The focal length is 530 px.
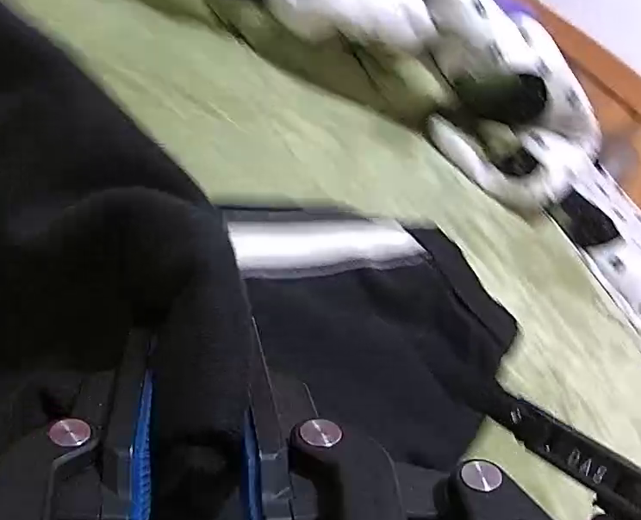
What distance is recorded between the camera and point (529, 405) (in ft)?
0.87

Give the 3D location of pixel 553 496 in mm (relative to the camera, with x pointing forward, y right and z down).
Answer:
(396, 211, 203)

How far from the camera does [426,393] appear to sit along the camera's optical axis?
37.4 centimetres

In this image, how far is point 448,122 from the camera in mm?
908

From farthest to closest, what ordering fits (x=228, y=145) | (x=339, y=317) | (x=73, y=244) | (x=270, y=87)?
(x=270, y=87) → (x=228, y=145) → (x=339, y=317) → (x=73, y=244)

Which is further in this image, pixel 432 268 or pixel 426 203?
pixel 426 203

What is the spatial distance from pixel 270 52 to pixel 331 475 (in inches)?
30.87

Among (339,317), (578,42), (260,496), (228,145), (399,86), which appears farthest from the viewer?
(578,42)

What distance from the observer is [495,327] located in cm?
44.4

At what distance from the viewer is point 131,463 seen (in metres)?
0.07

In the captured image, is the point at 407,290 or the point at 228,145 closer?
the point at 407,290

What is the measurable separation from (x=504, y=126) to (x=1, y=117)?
897 millimetres

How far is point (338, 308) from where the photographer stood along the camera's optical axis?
37.7 cm

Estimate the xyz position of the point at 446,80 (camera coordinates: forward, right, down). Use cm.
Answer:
(86.3, 22.8, -29.7)

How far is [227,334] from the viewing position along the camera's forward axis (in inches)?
4.00

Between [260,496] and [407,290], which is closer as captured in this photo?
[260,496]

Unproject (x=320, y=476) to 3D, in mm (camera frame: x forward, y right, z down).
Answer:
(75, 1, 32)

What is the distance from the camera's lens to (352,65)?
32.47 inches

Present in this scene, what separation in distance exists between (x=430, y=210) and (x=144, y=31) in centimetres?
43.4

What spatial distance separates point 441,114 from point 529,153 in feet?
0.57

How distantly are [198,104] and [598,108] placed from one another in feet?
4.06

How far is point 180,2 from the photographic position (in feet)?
2.25

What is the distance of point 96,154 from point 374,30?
0.70m
